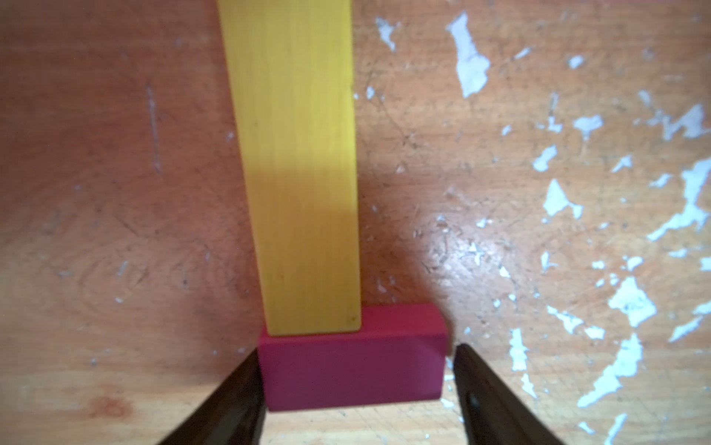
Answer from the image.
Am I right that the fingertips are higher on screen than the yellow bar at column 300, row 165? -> No
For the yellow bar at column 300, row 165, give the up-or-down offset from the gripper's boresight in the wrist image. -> Up: 7.0 cm
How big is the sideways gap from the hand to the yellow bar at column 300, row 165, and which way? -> Left: 1.5 cm
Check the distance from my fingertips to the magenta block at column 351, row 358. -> 1.7 cm
